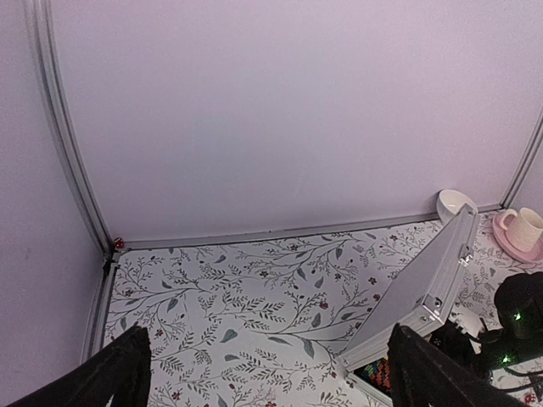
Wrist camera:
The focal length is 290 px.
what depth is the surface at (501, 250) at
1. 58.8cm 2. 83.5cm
1.
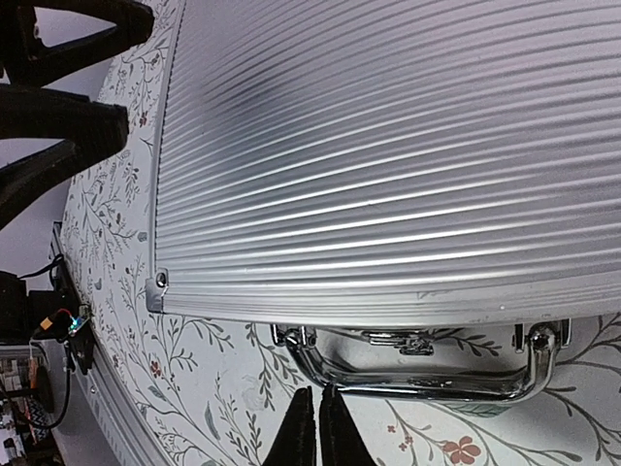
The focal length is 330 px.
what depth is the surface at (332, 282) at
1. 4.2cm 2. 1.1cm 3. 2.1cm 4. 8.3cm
4.
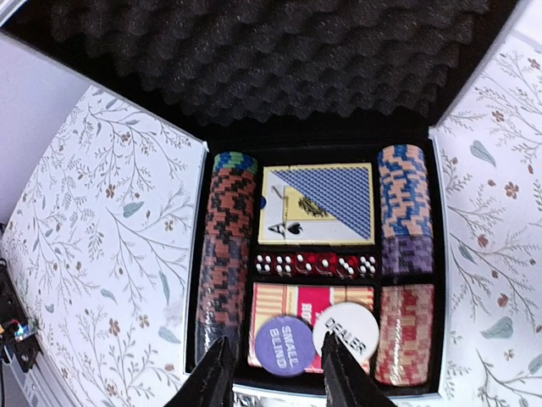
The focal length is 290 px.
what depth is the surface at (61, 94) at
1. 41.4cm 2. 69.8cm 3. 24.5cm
1.
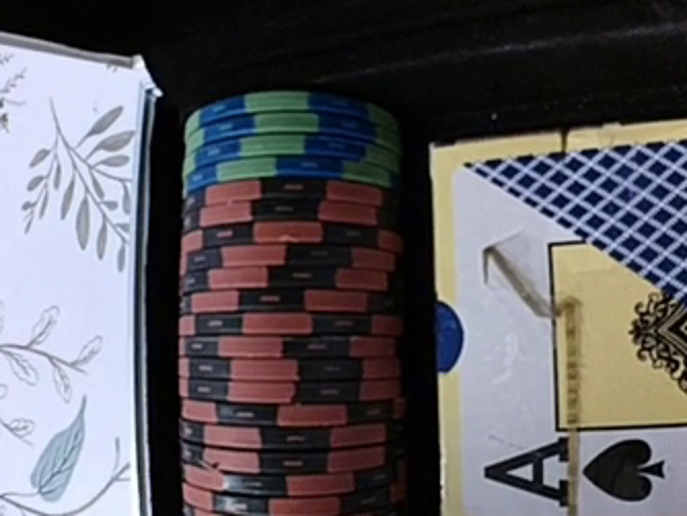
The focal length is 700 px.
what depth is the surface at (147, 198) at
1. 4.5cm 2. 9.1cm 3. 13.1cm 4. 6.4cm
3.
